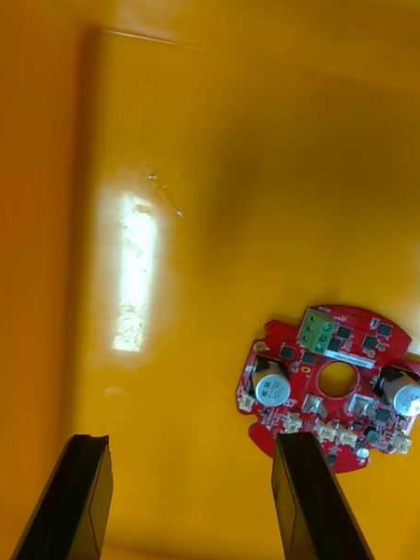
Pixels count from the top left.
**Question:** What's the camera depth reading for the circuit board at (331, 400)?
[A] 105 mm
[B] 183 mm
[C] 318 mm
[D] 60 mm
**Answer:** B

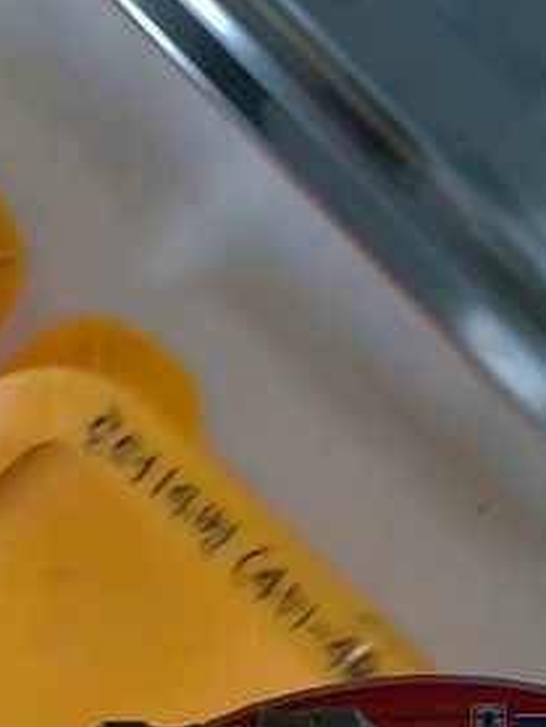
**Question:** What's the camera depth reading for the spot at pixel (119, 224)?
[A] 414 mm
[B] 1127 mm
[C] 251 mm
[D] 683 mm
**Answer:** C

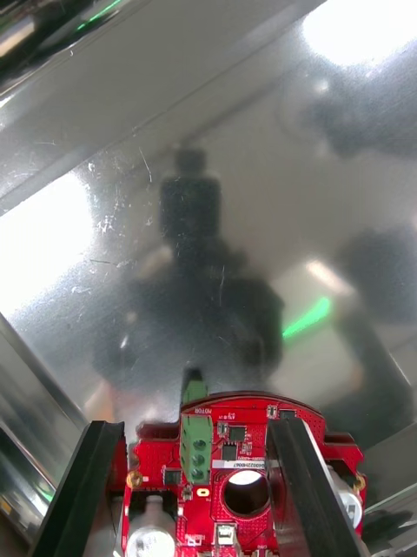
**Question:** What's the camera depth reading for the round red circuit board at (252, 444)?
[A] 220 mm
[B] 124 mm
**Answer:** B

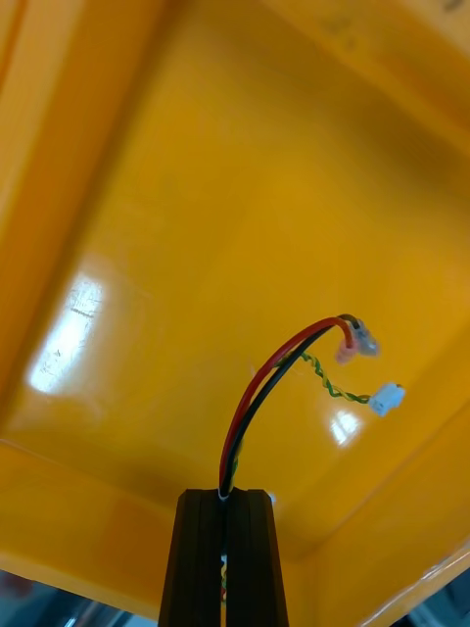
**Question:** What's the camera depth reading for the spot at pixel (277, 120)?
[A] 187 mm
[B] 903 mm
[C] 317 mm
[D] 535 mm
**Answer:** A

